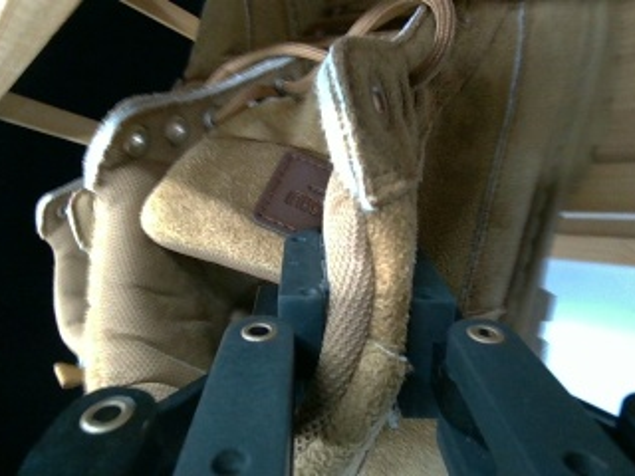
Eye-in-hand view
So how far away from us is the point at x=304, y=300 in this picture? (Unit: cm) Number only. 8.2
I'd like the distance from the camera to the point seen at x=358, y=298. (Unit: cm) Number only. 8.1
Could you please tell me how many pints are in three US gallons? 24 pints
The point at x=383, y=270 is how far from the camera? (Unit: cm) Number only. 8.3
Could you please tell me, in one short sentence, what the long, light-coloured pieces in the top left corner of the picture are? They look like pieces of light wood.
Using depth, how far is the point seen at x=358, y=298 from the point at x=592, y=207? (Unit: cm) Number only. 13.7
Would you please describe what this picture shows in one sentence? A dark two-fingered gripper is grasping the edge of a tan suede and fabric boot with laces and metal eyelets, with light wooden pieces in the background.
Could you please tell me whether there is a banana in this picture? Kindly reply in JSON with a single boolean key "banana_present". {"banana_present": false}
